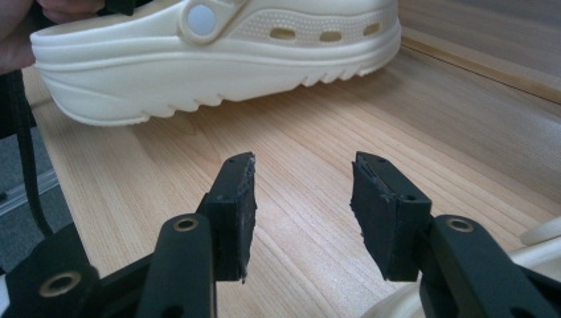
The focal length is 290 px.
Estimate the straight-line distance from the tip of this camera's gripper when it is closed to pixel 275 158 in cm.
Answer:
10.1

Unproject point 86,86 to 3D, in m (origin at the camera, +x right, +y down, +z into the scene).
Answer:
(-0.115, -0.043, 0.170)

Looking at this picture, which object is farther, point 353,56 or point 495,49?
point 495,49

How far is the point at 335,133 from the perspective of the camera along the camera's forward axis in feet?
0.74

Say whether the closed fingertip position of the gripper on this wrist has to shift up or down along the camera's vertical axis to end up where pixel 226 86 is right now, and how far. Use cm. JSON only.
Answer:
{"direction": "up", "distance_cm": 5.5}

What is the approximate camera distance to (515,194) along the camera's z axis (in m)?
0.18

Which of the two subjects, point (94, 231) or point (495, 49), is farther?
point (495, 49)

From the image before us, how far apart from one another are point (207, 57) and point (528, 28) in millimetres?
330

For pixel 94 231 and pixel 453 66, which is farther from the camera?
pixel 453 66

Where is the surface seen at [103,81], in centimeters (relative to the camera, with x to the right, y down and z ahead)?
(-10.4, -4.6, 16.9)

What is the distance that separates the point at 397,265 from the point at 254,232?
0.359ft

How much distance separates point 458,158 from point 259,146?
0.14 m

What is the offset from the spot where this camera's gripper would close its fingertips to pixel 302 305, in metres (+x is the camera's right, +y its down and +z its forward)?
(0.003, 0.068, 0.034)

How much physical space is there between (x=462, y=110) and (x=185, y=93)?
0.695 feet

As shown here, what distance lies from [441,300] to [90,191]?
0.22 metres

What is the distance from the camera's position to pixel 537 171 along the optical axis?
0.19m

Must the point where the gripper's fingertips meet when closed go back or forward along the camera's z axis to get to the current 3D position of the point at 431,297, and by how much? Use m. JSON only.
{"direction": "back", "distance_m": 0.045}

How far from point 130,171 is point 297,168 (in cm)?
12.5

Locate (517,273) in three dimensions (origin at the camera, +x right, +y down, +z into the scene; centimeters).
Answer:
(4.5, 2.2, 5.4)

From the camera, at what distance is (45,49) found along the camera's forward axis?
161 mm

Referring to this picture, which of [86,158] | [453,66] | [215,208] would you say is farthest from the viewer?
[453,66]

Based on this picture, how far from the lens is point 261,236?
173mm

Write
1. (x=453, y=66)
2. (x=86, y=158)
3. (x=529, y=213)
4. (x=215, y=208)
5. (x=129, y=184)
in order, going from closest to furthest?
1. (x=215, y=208)
2. (x=529, y=213)
3. (x=129, y=184)
4. (x=86, y=158)
5. (x=453, y=66)

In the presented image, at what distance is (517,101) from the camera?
0.23m

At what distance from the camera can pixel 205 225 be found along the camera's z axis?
0.224 feet

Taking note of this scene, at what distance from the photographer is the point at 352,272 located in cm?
15.5

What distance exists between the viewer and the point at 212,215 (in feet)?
0.24
